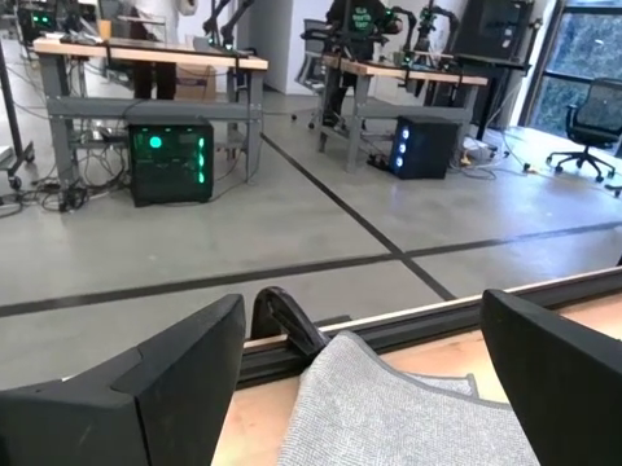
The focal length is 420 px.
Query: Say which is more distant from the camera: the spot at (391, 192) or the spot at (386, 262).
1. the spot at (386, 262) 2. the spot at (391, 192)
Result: 2
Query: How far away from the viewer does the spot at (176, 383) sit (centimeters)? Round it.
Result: 7 centimetres
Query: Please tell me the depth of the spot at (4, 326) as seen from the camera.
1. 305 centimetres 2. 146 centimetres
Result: 2
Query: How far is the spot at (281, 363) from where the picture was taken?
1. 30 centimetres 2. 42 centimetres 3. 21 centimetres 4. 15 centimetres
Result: 1
